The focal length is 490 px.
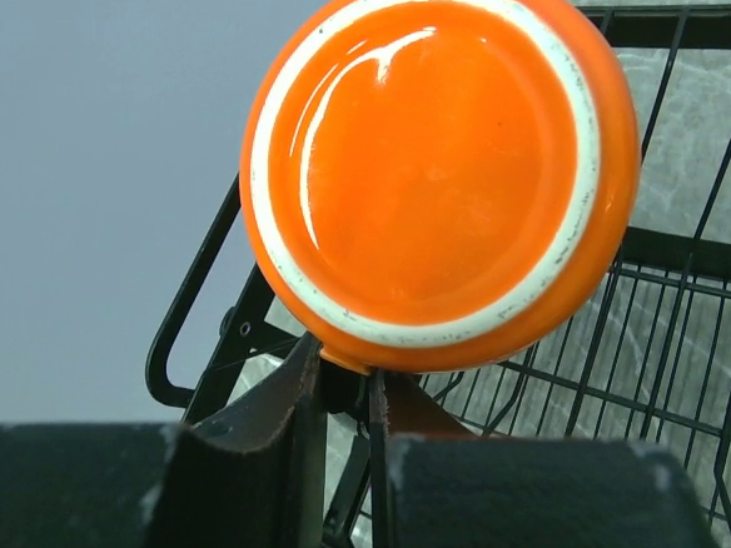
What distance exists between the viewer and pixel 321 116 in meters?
0.104

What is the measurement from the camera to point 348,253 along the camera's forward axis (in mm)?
101

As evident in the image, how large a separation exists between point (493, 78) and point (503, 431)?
0.316 metres

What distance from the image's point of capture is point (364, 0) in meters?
0.100

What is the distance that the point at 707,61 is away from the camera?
0.412 m

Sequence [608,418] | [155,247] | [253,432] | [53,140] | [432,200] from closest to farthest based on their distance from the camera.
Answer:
[253,432] → [432,200] → [53,140] → [608,418] → [155,247]

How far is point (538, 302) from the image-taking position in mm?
91

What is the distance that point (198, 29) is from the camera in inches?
13.30

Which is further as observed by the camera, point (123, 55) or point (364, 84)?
point (123, 55)

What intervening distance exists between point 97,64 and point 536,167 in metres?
0.300

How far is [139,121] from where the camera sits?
0.329 meters

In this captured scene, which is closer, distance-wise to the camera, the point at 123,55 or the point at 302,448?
the point at 302,448

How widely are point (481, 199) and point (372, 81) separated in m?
0.033

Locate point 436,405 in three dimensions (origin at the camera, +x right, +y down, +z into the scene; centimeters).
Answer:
(1.3, 2.5, 9.1)

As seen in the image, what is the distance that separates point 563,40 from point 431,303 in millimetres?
54

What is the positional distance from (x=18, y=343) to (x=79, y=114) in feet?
0.501

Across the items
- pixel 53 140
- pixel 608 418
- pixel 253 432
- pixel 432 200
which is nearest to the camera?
pixel 253 432

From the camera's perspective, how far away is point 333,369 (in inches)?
4.66

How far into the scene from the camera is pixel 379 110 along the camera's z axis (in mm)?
101

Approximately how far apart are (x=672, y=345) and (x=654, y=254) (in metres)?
0.068

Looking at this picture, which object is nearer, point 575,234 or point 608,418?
point 575,234

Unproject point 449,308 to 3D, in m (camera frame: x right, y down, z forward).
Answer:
(0.016, 0.007, 0.094)

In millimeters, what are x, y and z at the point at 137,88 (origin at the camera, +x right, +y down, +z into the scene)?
(-148, -120, 320)
